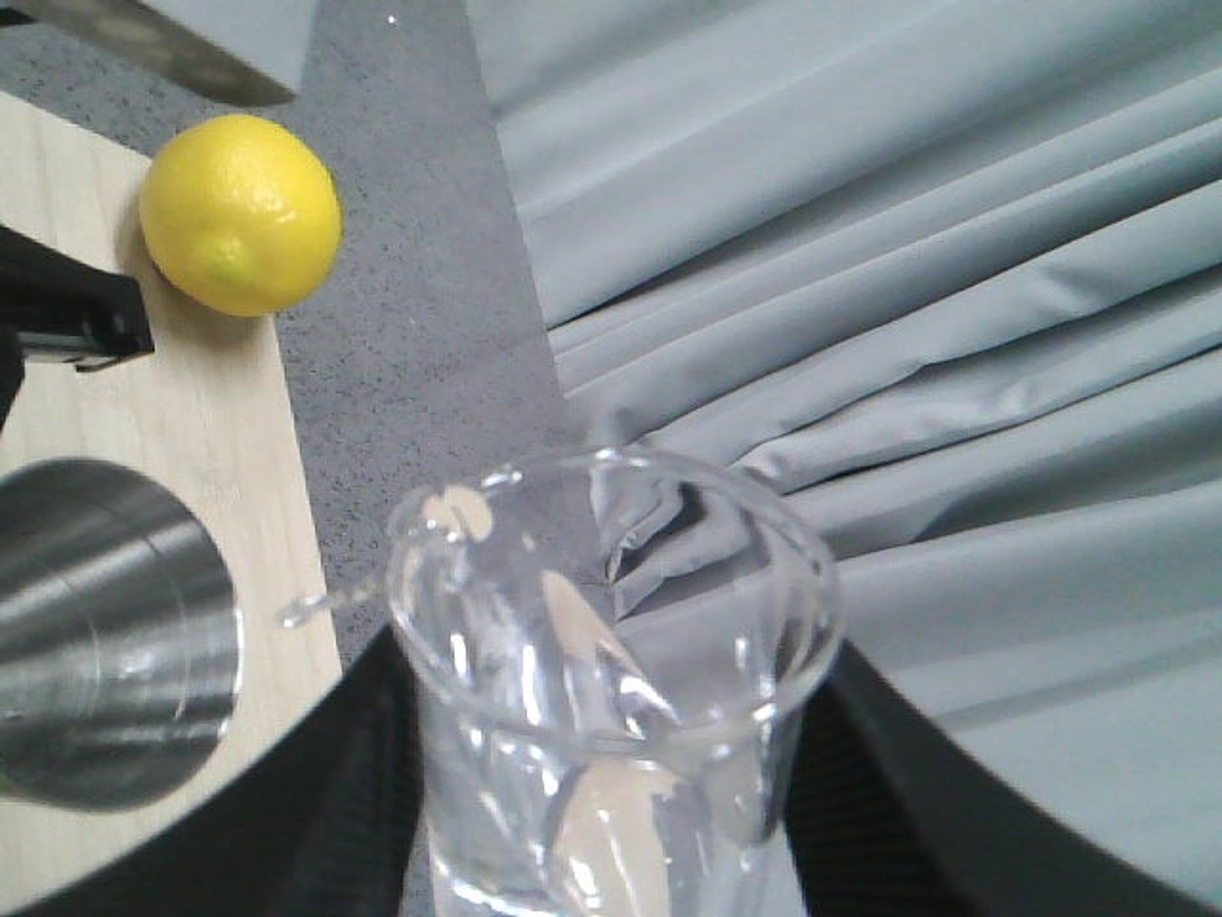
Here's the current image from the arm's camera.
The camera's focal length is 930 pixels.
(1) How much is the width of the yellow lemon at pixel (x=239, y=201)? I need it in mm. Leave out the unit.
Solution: 67
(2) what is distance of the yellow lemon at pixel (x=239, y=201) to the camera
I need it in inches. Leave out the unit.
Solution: 12.0
